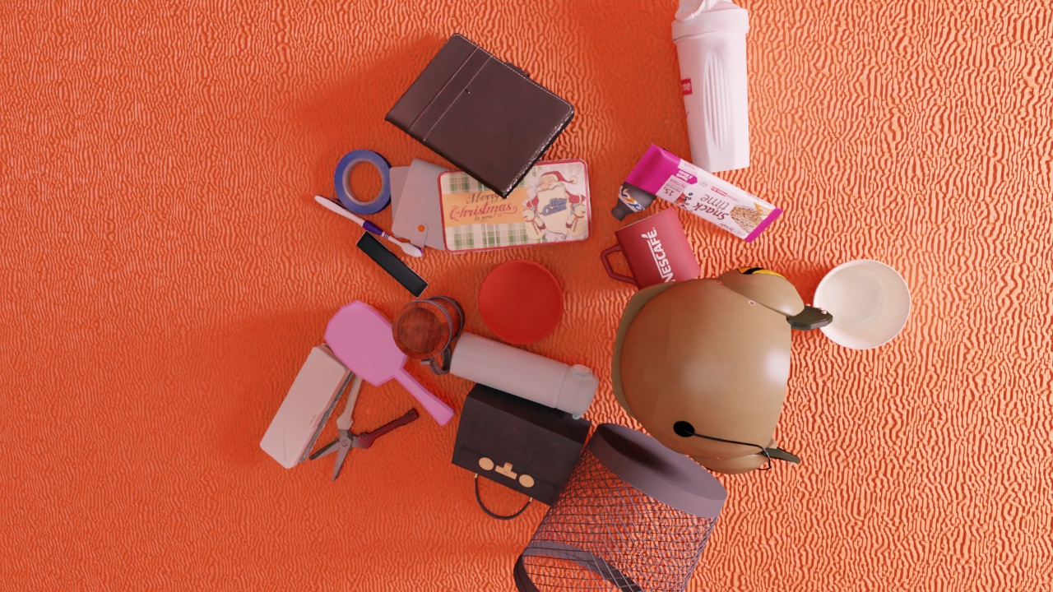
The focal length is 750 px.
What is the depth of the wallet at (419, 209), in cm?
108.2
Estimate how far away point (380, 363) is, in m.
1.09
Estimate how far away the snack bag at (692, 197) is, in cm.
97.7
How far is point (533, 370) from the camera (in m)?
1.04
